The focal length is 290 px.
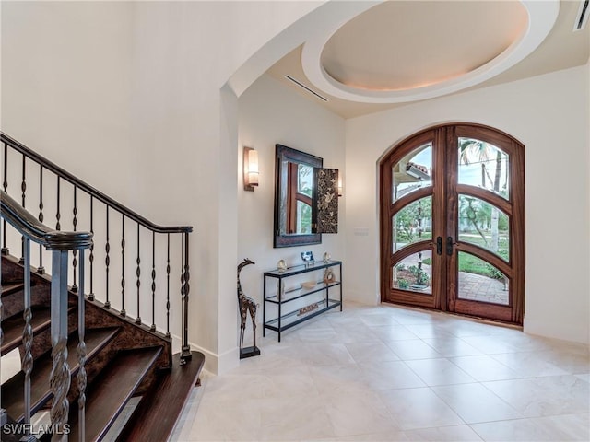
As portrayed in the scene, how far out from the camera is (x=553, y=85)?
132 inches

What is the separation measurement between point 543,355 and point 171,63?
15.5 ft

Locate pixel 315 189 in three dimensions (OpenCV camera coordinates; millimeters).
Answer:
(292, -448, 4141)

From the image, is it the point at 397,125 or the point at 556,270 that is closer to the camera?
the point at 556,270

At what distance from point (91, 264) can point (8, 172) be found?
1411 millimetres

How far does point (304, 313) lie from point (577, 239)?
3183mm

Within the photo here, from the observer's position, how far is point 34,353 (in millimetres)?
1895

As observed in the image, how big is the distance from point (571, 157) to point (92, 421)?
479 cm

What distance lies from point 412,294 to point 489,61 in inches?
125

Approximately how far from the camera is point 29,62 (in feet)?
9.35

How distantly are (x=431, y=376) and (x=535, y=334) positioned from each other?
74.8 inches

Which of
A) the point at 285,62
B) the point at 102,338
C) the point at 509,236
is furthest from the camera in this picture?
the point at 509,236

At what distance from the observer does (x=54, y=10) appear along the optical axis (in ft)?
9.85

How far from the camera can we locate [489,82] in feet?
11.8

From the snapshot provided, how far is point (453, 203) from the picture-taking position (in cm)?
412

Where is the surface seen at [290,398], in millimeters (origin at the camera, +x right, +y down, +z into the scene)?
(-31, 1305, 2160)

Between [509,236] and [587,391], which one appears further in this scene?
[509,236]

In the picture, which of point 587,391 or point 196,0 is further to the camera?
point 196,0

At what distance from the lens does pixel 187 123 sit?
2.78 m

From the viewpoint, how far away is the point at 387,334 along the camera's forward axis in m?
3.37

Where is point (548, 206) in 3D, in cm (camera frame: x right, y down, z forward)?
(292, -16, 337)

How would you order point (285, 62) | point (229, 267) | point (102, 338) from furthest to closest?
point (285, 62)
point (229, 267)
point (102, 338)

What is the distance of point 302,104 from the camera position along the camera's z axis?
13.2ft
